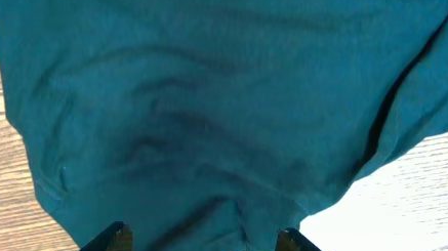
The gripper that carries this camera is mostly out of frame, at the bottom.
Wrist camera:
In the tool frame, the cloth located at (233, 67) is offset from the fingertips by 1.7 cm to the right, 1.2 cm up and 13.0 cm forward.
